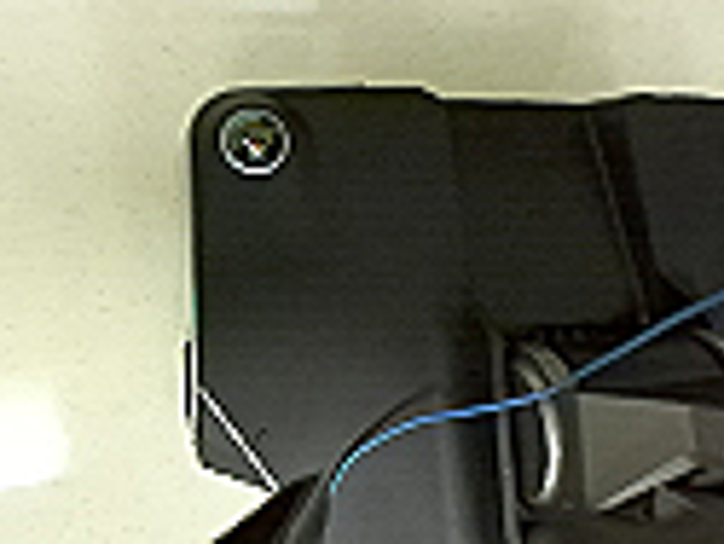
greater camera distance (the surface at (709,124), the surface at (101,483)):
The surface at (101,483)
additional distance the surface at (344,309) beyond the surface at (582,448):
3.8 inches
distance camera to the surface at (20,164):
27.0 inches
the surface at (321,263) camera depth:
17.1 inches
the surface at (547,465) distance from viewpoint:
13.9 inches
